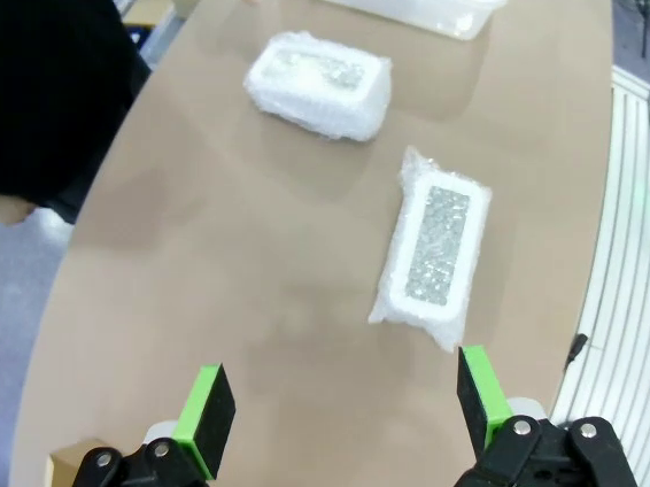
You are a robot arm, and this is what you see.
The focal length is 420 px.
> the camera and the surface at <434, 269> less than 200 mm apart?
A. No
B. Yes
A
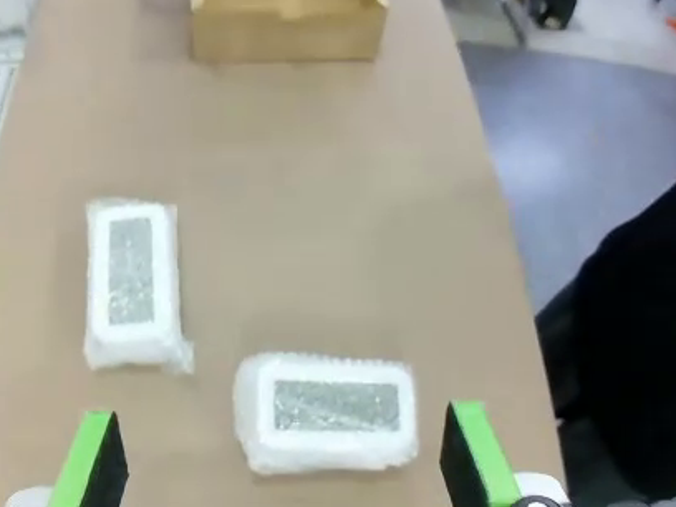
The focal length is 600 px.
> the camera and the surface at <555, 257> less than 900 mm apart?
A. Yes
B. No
B
